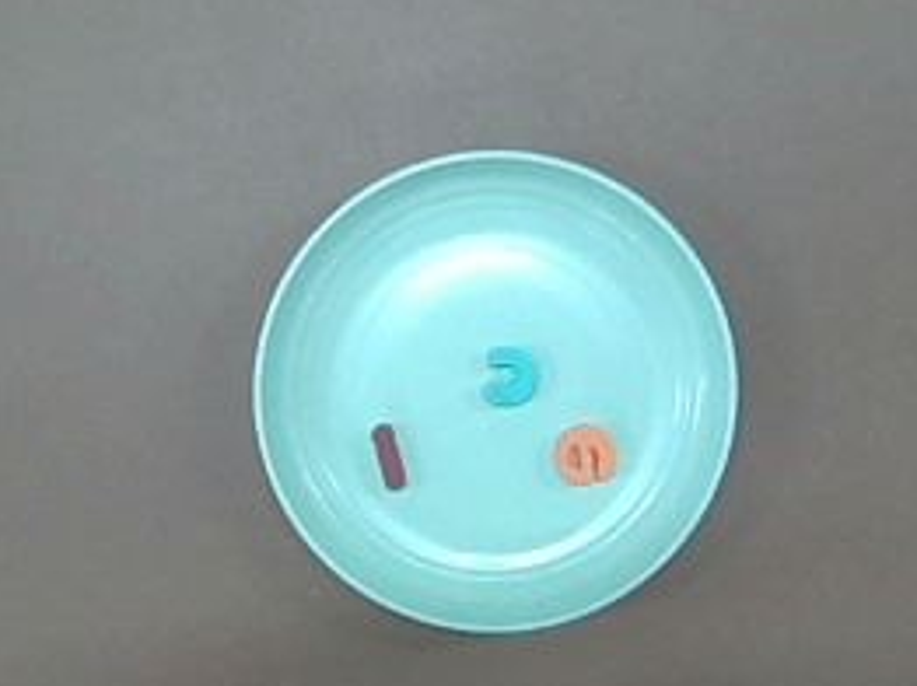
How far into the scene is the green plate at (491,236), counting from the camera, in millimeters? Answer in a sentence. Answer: Looking through the camera, the green plate at (491,236) is about 565 millimeters away.
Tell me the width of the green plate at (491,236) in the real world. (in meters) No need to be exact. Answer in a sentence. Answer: The green plate at (491,236) is roughly 0.20 meters across.
